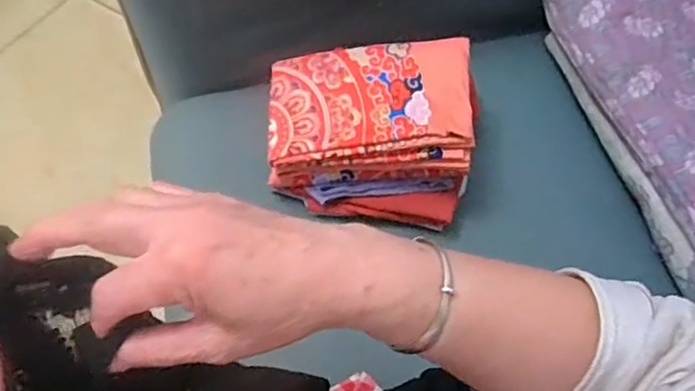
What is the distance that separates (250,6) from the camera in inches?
25.95

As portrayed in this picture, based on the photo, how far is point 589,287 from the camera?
33.1 centimetres

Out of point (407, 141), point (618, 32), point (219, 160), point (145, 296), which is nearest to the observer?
point (145, 296)

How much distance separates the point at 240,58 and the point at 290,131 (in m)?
0.127

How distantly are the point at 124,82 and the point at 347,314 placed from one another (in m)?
1.037

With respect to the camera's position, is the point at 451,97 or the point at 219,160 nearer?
the point at 451,97

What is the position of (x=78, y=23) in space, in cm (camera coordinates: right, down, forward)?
(-53.2, -33.8, 131.2)

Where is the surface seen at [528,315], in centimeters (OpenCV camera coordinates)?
(9.3, 6.1, 31.9)

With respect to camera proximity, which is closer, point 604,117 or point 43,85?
point 604,117

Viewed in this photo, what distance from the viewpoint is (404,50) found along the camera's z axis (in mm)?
635

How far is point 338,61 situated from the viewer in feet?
2.127

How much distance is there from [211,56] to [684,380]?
0.557 meters

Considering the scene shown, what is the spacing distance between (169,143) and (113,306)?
497 mm

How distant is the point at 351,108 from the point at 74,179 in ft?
2.252

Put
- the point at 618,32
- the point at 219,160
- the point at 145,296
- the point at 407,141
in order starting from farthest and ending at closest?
the point at 219,160 → the point at 618,32 → the point at 407,141 → the point at 145,296

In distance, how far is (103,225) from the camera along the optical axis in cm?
28.9

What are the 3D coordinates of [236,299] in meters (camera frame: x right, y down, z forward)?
(-0.048, 0.045, 0.278)

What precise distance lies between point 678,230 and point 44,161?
1014mm

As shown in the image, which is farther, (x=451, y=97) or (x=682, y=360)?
(x=451, y=97)

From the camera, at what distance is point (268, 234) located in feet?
0.964

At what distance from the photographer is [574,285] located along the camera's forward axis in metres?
0.334

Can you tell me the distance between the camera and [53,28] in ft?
4.300

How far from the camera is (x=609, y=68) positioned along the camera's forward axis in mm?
655
